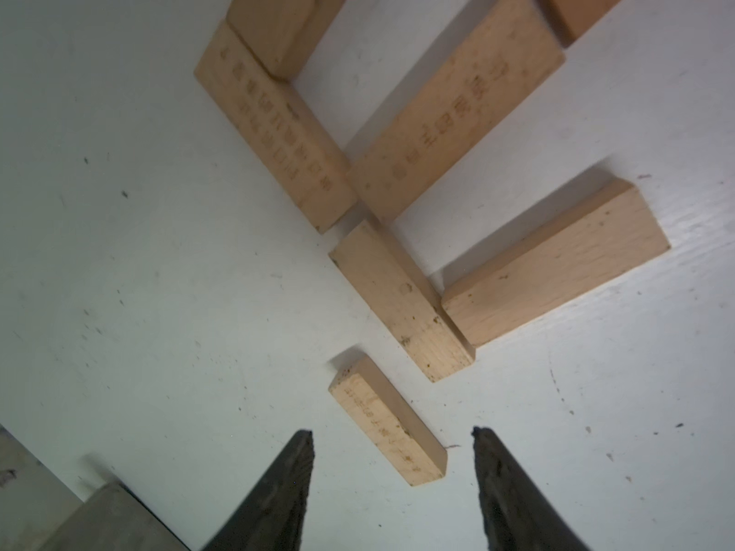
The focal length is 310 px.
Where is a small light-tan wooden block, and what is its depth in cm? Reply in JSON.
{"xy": [606, 236], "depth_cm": 10.2}
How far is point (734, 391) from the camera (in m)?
0.123
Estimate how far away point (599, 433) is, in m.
0.147
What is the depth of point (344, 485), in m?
0.218
